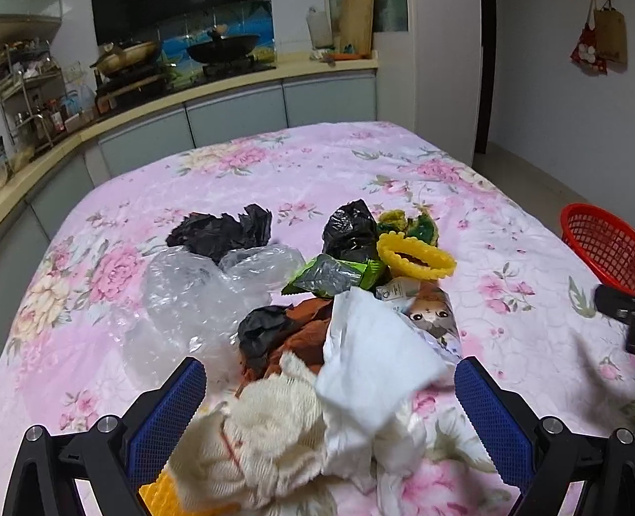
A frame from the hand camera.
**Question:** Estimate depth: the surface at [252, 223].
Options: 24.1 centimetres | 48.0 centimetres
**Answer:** 24.1 centimetres

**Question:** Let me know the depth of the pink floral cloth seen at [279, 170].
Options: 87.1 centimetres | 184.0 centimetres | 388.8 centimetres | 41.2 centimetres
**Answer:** 41.2 centimetres

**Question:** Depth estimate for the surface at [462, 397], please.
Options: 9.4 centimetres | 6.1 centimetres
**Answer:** 9.4 centimetres

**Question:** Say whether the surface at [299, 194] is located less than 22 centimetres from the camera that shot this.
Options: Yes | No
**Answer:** No

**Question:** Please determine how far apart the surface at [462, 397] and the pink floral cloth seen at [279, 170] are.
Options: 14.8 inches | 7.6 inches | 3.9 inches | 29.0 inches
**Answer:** 14.8 inches

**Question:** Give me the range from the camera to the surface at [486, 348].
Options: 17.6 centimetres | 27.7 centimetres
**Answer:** 17.6 centimetres

